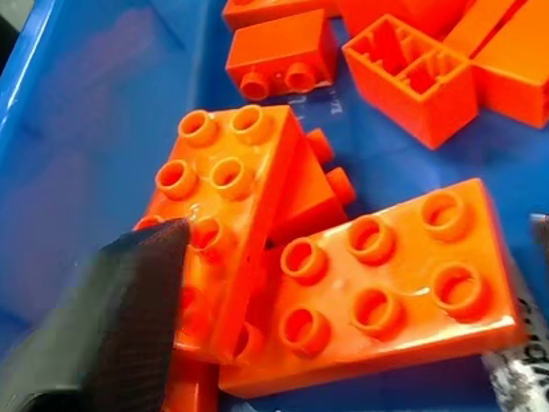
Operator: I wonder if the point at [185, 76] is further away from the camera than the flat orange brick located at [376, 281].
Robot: yes
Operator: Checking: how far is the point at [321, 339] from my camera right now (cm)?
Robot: about 10.1 cm
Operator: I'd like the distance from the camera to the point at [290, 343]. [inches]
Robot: about 4.0 in
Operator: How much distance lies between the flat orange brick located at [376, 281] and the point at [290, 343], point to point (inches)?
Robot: about 0.8 in
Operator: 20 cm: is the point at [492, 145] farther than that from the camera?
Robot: no
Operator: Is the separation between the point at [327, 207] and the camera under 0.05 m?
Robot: no
